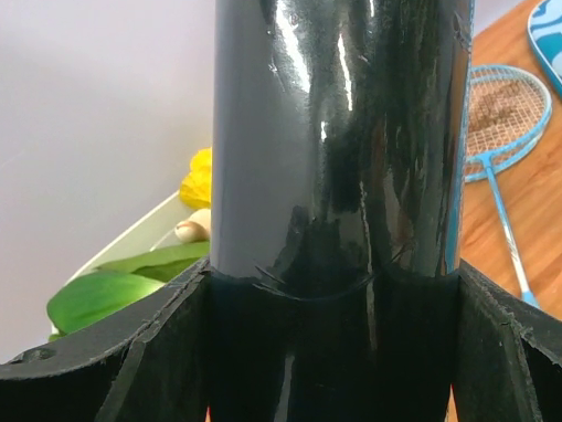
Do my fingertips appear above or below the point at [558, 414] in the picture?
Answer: above
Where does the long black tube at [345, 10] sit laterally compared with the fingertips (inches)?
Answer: right 0.1 inches
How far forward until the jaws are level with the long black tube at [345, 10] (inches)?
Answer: 0.3 inches
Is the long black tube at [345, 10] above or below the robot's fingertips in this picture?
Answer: above
